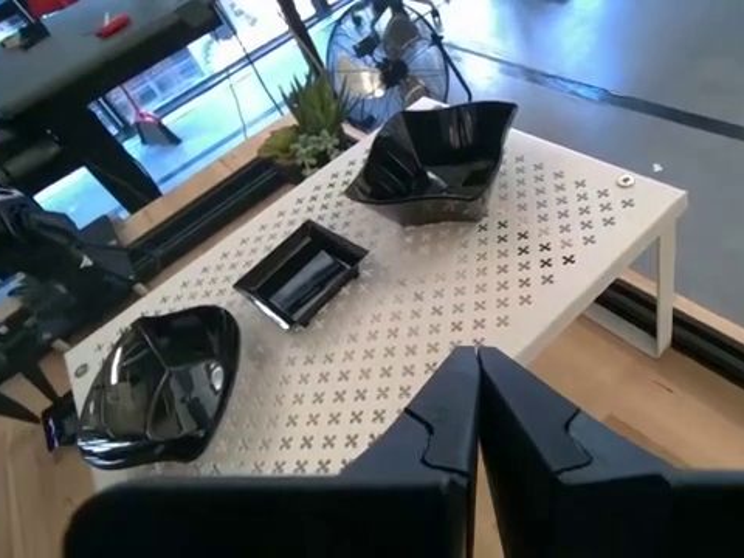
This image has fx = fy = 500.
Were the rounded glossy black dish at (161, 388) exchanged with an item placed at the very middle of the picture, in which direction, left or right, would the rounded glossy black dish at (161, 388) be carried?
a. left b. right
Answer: b. right
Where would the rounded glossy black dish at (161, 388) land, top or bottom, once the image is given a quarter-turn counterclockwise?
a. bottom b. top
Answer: a. bottom
